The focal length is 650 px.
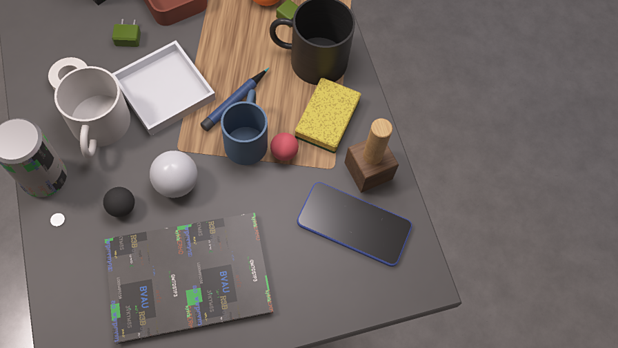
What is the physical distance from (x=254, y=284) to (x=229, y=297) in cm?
3.8

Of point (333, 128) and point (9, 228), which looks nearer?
point (333, 128)

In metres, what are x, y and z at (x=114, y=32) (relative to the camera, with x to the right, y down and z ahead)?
(-0.307, -0.223, 1.027)

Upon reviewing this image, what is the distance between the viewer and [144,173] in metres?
0.957

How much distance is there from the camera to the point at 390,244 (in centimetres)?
92.5

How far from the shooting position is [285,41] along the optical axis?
1064mm

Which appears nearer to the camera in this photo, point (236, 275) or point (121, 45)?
point (236, 275)

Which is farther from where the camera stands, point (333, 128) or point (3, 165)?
point (333, 128)

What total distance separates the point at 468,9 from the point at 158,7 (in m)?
1.299

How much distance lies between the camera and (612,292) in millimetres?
1736

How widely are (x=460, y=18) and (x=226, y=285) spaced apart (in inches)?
58.45

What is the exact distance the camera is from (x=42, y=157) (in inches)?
33.55

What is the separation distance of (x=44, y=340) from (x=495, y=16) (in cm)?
171.8

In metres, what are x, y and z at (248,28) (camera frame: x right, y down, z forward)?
(-0.099, -0.239, 1.071)

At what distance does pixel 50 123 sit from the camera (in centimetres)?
98.1

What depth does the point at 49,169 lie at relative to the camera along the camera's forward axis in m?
0.882

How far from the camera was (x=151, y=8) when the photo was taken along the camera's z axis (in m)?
1.048

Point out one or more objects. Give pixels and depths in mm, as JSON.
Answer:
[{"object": "cube", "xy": [367, 171], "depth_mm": 919}, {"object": "mug", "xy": [90, 102], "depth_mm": 995}, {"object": "can", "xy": [30, 158], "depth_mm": 831}, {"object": "ball", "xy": [173, 174], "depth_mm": 890}]
